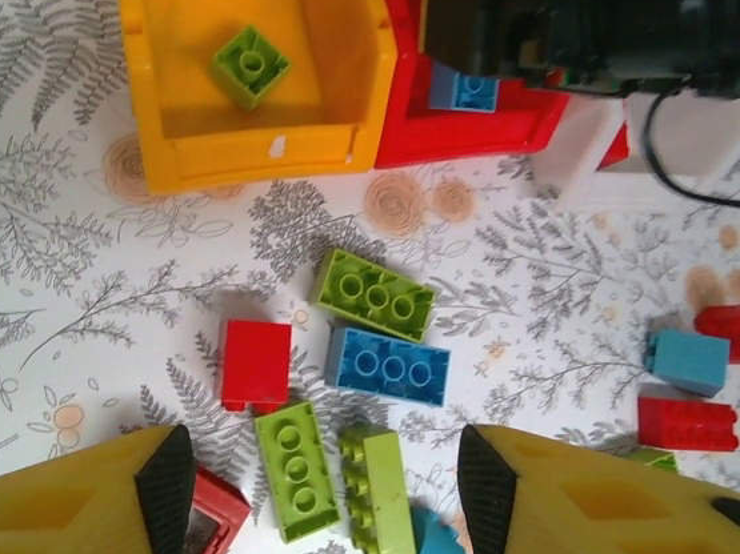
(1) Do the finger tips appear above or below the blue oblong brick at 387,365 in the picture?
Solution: below
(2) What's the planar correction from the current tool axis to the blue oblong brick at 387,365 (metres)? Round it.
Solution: right: 0.04 m, down: 0.10 m
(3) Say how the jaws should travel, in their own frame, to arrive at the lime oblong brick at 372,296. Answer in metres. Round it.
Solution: right: 0.03 m, down: 0.07 m, forward: 0.18 m
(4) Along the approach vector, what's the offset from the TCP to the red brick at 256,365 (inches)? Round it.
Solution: 5 in
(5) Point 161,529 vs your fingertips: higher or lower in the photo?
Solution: lower
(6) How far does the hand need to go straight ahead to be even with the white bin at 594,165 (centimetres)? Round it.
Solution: 22 cm
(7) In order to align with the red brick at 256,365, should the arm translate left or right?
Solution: left
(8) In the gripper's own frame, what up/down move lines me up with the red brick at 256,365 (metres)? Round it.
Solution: down: 0.08 m
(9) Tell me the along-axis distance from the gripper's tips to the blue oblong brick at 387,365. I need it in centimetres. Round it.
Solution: 16 cm
